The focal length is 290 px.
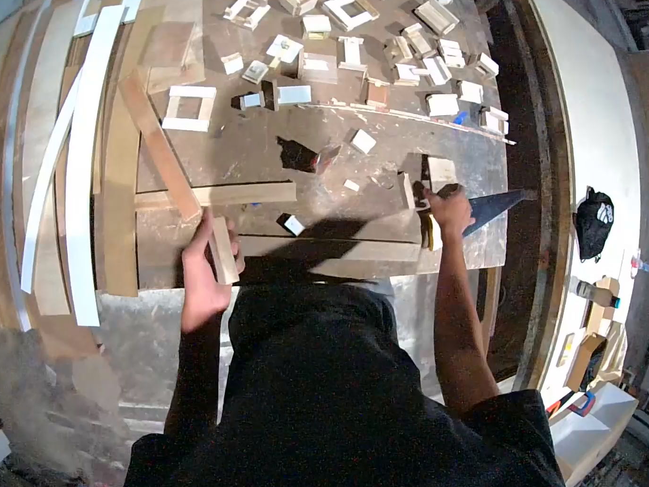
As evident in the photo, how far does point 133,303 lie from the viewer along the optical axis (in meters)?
1.20

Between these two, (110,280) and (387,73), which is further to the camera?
(387,73)

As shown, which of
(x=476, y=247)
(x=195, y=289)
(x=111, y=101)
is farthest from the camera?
(x=476, y=247)

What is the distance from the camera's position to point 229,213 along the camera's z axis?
611 mm

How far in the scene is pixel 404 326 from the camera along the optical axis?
1558 mm

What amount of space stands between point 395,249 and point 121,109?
731mm

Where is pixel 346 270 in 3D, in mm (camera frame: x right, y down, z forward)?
(51, 62, 670)

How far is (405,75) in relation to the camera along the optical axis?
613mm

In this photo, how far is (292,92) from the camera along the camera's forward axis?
592 millimetres

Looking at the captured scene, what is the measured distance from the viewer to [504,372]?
1.44 meters

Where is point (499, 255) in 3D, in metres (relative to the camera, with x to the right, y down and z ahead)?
(0.514, 0.030, 0.749)

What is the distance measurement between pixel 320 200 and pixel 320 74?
297mm

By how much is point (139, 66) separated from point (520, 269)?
1.86m

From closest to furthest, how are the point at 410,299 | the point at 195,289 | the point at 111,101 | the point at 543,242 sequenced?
the point at 195,289 → the point at 111,101 → the point at 543,242 → the point at 410,299

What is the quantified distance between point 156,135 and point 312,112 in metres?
0.35

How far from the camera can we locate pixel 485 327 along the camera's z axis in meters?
1.46

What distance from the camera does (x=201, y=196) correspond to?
588mm

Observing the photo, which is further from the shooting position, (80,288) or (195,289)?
(80,288)

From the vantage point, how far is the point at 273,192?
0.62 metres

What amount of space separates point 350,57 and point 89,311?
88.0 centimetres

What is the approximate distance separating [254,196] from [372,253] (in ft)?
0.97

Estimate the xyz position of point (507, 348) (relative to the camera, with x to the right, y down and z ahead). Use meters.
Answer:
(1.126, 0.621, 1.442)
